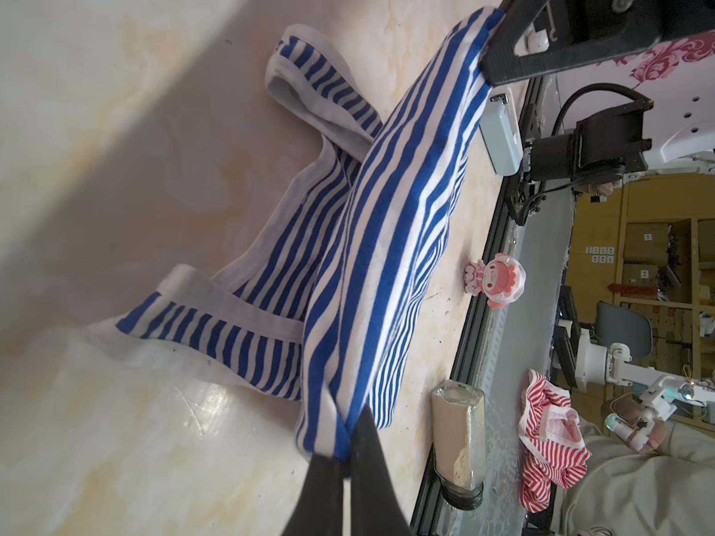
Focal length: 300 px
Input: Say the depth of point (570, 20). Reply in plain English.
Output: Measured from the camera, point (570, 20) is 0.147 m away.
Input: quick check: point (290, 336) or point (75, 39) closer to cam? Reply in plain English.
Output: Measured from the camera, the closer of point (290, 336) and point (75, 39) is point (75, 39).
Input: Quick sanity check: point (69, 26) more than 0.05 m out from the camera? Answer yes or no.
Output: Yes.
Input: What's the depth to point (140, 280)? Reply in plain English.
Output: The picture puts point (140, 280) at a depth of 0.120 m.
Input: Is the separation between point (171, 89) and the camera under 0.057 m? Answer yes or no.
Output: No.
Input: How far would I have to move to get from point (140, 280) to point (290, 336) in a straight line? Reply in plain English.
Output: Point (140, 280) and point (290, 336) sit about 0.080 m from each other.
Input: Estimate, in the real 3D scene, the distance from point (118, 31) to point (171, 89). Reply in plain English.
Output: Between point (118, 31) and point (171, 89), the distance is 0.023 m.
